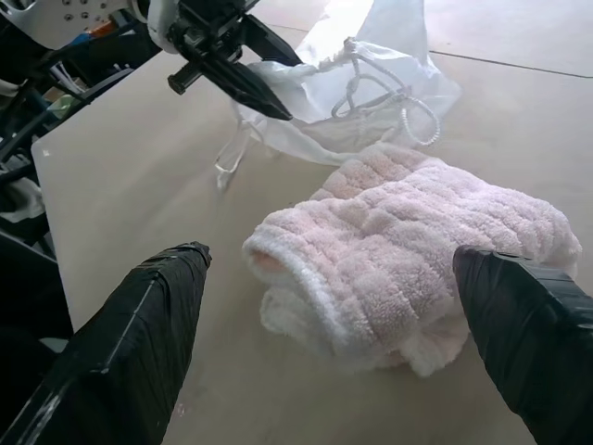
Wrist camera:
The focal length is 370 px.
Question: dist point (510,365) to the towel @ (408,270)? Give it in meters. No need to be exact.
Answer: Roughly 0.05 m.

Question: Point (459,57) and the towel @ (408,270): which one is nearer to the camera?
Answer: The towel @ (408,270).

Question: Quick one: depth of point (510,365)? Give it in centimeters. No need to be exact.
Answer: Roughly 7 cm.

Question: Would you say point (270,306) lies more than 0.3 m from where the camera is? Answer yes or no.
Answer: No.

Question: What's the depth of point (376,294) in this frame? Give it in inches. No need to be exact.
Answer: Roughly 5 in.

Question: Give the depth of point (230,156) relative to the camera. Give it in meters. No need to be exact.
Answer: Roughly 0.33 m.

